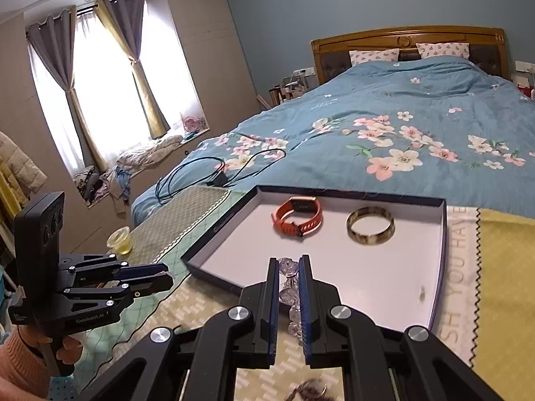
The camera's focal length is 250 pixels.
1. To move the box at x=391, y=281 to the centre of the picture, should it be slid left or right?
Left.
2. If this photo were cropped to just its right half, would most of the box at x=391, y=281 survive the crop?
Yes.
